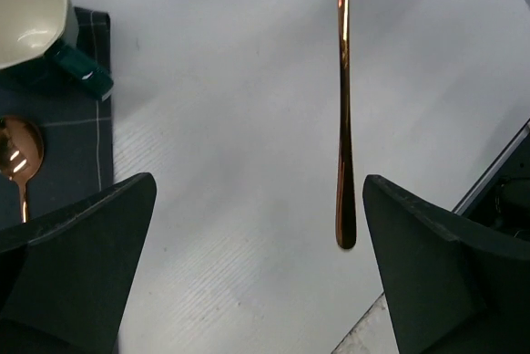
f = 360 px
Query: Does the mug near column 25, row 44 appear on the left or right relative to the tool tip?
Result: Left
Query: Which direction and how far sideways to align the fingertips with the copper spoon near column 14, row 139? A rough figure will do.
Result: Left by 8 inches
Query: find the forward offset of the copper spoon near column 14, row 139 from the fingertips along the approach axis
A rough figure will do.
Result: 4 inches
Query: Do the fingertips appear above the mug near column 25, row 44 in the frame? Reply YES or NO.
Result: NO
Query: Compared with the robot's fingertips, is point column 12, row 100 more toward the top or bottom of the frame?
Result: Top
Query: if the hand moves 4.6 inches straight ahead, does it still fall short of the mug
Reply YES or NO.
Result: YES
